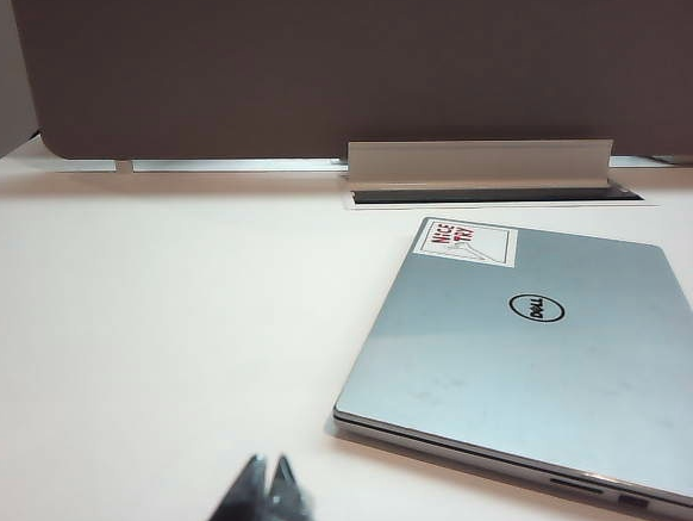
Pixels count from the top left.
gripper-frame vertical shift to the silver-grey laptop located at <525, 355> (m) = down 0.157
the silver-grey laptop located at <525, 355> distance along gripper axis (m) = 0.228
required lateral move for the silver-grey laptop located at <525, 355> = right
